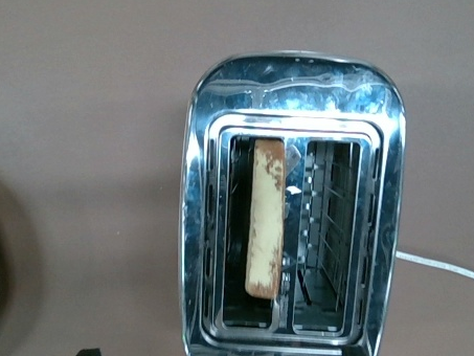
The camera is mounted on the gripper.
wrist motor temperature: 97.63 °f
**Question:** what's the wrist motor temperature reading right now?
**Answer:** the wrist motor is reading 97.63 °f.

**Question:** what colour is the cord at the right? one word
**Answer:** white

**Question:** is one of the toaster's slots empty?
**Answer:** yes, one is empty

**Question:** Would a 5 centimetres advance of the TCP along its approach vector fall short of the toast at column 267, row 217? Write 1 for yes and 0 for no.
**Answer:** 1

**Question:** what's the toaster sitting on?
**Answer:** a plain brownish surface

**Question:** Camera view: the toast at column 267, row 217 left or right of the gripper?
**Answer:** Right.

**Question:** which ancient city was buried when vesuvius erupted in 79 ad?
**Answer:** pompeii

